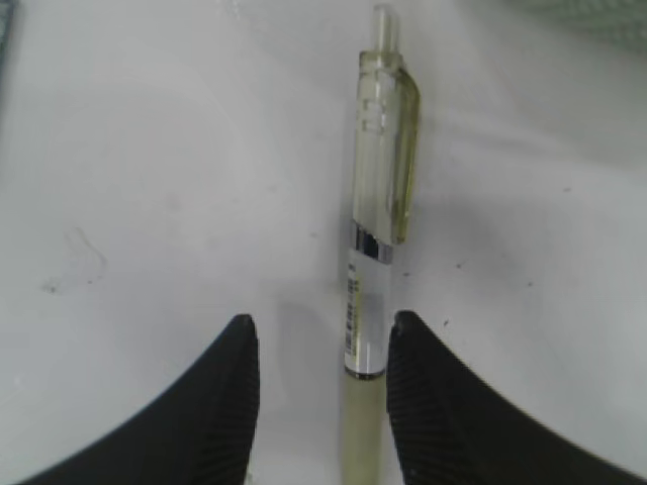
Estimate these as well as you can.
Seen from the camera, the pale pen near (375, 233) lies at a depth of 0.128 m.
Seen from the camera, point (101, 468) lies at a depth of 0.063 m.
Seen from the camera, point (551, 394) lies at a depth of 0.145 m.
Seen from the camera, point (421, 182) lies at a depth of 0.134 m.
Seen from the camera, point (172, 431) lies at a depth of 0.072 m.
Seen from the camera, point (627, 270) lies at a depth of 0.136 m.
